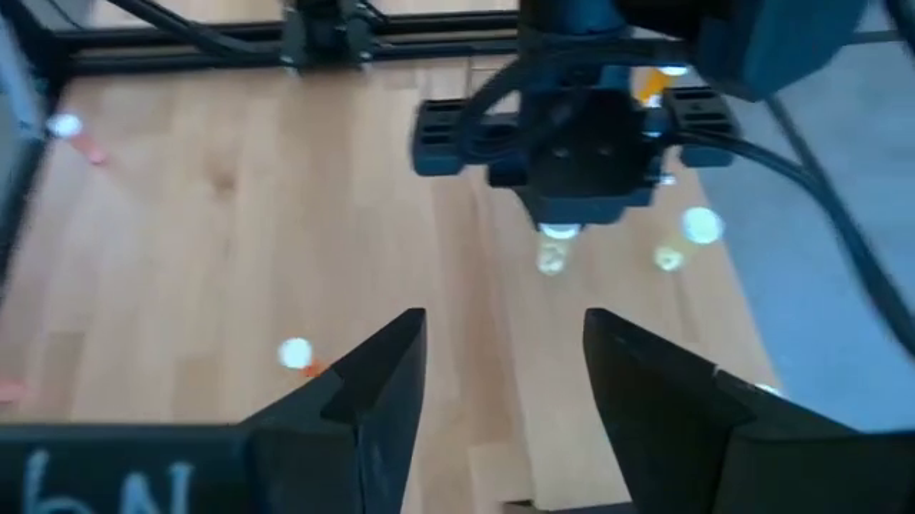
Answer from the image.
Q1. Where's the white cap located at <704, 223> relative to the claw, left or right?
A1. right

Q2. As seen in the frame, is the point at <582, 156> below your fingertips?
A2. no

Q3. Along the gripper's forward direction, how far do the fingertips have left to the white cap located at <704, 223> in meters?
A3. 0.218

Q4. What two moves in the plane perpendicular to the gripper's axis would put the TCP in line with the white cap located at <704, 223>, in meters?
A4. 0.168 right, then 0.040 down

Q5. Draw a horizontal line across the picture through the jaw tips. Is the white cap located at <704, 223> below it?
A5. no

